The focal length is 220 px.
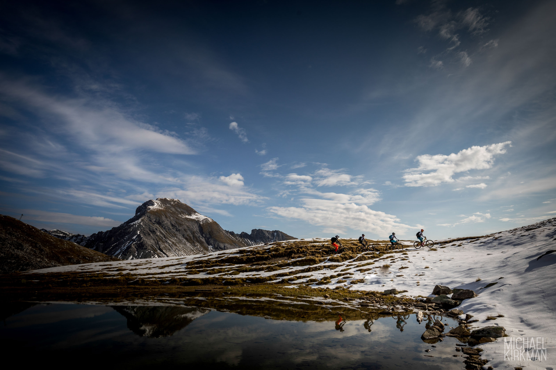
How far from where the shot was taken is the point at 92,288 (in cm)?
3166

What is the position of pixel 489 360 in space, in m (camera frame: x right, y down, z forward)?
(9.32, 7.73, 9.73)

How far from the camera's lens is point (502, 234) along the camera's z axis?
46.9 metres

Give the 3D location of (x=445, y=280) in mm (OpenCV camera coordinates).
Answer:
(19420, 11114, 25594)

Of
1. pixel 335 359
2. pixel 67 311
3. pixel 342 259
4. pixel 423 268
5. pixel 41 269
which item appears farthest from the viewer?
pixel 41 269

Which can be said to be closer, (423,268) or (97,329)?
(97,329)

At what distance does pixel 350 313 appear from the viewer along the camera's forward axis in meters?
18.1

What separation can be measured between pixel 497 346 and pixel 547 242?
23131mm

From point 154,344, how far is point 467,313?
2046 cm

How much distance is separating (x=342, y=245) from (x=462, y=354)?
165ft

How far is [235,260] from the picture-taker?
2188 inches

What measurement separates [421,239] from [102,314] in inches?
2126

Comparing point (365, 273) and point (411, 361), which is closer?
point (411, 361)

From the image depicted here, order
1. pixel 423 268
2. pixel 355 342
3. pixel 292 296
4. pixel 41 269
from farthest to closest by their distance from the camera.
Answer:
pixel 41 269, pixel 423 268, pixel 292 296, pixel 355 342

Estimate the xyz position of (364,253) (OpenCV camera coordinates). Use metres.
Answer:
(19.66, 15.60, 50.34)

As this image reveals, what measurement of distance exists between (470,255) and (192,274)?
49.7 m

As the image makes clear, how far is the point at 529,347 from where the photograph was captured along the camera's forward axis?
995 cm

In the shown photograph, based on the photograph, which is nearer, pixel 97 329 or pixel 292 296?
pixel 97 329

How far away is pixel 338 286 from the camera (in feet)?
101

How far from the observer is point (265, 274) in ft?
136

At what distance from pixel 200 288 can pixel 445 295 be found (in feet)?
98.4

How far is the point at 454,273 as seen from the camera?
27.1m

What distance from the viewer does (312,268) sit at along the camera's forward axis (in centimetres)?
4238
